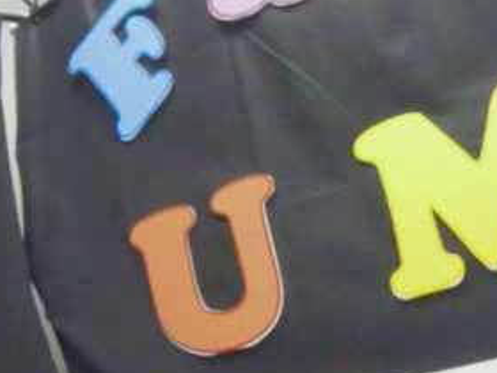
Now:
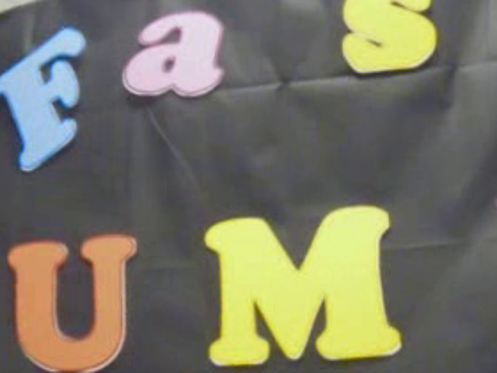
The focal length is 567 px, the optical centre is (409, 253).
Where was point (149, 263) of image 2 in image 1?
[294, 198]
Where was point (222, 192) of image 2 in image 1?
[361, 95]
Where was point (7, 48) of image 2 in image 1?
[72, 25]
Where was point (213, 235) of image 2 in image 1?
[363, 145]
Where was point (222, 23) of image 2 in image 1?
out of view
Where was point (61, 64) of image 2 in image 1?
[135, 20]
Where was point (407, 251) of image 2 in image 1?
out of view
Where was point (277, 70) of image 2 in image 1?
out of view
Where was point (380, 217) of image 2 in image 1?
out of view
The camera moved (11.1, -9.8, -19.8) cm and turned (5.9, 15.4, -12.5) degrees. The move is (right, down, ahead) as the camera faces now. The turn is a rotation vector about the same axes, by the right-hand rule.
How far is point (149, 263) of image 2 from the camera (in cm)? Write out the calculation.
Match in image 1: (294, 198)
Lens distortion: too large to triangulate
Depth ≈ 101.4 cm
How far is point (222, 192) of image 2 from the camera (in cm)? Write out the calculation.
Match in image 1: (361, 95)
Lens distortion: too large to triangulate
Depth ≈ 104.6 cm
